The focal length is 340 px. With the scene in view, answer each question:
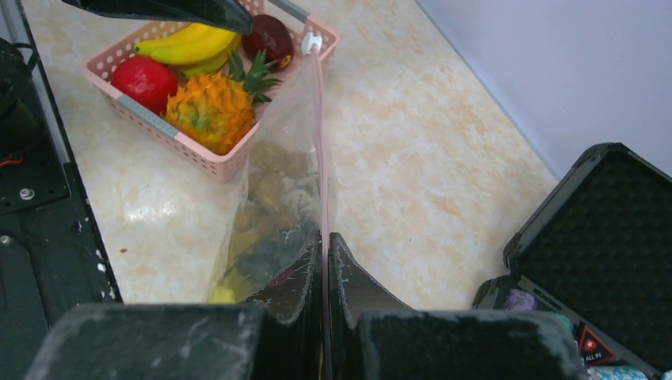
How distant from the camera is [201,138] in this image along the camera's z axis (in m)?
0.404

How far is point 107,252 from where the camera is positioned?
394mm

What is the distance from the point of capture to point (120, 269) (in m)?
0.390

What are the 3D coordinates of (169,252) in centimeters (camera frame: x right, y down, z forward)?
(-20.1, 7.2, 41.2)

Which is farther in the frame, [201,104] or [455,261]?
[455,261]

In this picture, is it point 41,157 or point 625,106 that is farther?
point 625,106

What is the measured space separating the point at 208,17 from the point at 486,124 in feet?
1.954

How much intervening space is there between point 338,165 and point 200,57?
24.5 cm

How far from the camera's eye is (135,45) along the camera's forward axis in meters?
0.439

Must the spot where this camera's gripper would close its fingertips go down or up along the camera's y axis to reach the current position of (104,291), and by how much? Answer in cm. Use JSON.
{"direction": "down", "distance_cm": 8.9}

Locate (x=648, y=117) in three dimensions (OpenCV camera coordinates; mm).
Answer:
(477, -115, 518)

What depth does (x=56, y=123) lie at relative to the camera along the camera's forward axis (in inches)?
17.47

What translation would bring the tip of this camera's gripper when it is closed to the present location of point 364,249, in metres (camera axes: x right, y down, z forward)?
(0.044, 0.059, 0.327)

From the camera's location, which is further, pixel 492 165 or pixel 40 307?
pixel 492 165

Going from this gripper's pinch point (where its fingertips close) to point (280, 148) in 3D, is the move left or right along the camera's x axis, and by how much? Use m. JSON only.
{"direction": "left", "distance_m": 0.032}

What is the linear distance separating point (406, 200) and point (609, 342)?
1.058 ft

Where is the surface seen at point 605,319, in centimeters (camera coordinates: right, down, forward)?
(36.8, 17.4, 46.3)

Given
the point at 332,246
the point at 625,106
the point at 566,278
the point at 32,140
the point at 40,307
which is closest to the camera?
the point at 332,246

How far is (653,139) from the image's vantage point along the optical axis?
0.523 meters

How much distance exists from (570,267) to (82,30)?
2.580 feet

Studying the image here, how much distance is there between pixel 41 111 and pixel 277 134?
1.342 ft

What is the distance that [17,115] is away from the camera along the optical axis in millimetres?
373

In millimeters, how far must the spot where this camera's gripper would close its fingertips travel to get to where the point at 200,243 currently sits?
324

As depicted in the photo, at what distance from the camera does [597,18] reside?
52.6cm

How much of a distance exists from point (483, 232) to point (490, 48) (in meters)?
0.396

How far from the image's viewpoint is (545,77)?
24.51 inches

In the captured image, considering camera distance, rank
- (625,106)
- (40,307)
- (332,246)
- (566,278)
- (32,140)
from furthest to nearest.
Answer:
1. (625,106)
2. (566,278)
3. (32,140)
4. (40,307)
5. (332,246)
